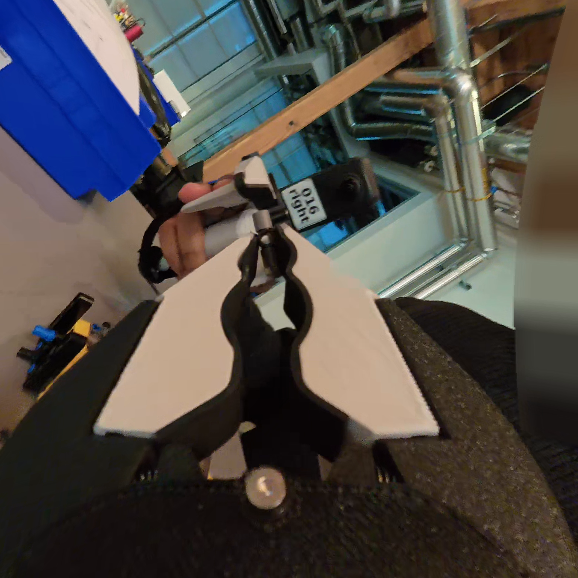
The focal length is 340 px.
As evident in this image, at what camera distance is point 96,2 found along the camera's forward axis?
411 mm

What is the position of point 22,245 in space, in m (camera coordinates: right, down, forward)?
(-0.180, -0.030, 0.220)

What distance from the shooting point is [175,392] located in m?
0.071

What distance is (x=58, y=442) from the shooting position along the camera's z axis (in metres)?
0.061

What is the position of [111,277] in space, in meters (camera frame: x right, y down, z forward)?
(-0.167, -0.012, 0.313)

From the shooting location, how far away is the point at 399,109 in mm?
2933

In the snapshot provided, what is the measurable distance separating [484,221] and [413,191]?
799 millimetres

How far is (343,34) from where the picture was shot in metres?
3.521

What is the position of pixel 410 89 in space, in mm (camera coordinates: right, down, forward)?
(940, -1569, 2650)

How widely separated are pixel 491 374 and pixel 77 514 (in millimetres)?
350

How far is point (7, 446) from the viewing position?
0.061 meters

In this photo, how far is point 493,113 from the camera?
2774mm

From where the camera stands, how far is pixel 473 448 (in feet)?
0.213

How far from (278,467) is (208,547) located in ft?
1.062

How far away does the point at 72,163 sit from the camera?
12.05 inches
